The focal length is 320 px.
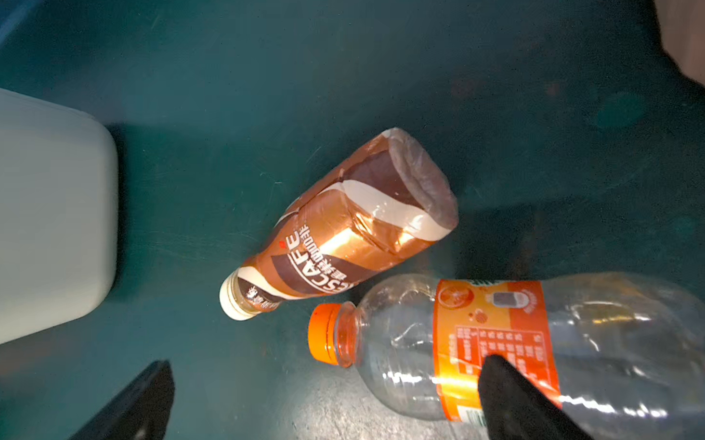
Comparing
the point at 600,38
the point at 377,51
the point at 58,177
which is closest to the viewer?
the point at 600,38

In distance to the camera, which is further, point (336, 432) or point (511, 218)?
point (336, 432)

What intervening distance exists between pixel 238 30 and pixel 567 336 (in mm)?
278

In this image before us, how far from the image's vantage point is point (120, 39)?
31.0cm

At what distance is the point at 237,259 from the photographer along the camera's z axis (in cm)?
25.2

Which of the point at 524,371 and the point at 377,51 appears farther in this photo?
the point at 377,51

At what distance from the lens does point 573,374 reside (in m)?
0.12

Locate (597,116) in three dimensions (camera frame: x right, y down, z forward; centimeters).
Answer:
(11.5, -4.7, 16.6)

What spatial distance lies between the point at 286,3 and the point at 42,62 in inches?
15.85

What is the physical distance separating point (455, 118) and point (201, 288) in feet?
0.76

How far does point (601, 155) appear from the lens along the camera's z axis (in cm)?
16.7

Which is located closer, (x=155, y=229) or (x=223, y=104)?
(x=223, y=104)

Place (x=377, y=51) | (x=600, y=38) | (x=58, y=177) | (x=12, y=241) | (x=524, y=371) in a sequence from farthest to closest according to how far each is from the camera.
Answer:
(x=58, y=177) > (x=12, y=241) > (x=377, y=51) > (x=600, y=38) > (x=524, y=371)

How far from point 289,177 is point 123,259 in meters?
0.22

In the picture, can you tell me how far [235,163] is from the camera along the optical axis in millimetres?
251

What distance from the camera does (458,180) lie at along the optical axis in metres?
0.19

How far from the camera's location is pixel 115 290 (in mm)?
319

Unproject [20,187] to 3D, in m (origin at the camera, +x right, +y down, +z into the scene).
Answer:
(-0.273, -0.025, 0.232)

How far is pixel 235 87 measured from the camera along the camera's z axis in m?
0.25

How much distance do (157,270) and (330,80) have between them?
230 mm

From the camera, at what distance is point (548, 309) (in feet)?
0.44

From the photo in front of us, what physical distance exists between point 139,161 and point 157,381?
281mm

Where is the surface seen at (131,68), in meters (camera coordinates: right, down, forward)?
(-0.232, -0.150, 0.302)
